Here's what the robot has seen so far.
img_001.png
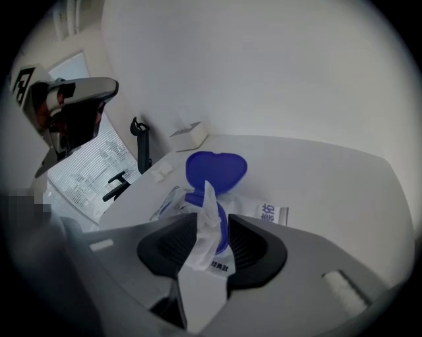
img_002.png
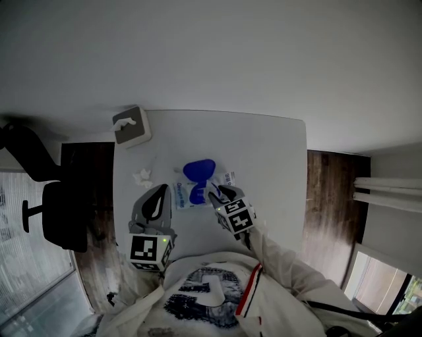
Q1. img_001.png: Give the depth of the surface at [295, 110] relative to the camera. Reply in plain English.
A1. Estimated at 7.1 inches.

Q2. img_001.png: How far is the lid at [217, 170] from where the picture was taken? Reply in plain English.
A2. Its depth is about 6.3 inches.

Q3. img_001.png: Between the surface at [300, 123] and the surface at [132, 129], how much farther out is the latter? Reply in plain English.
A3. Roughly 22.7 inches.

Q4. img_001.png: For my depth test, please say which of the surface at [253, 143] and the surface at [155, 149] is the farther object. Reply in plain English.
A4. It would be the surface at [155, 149].

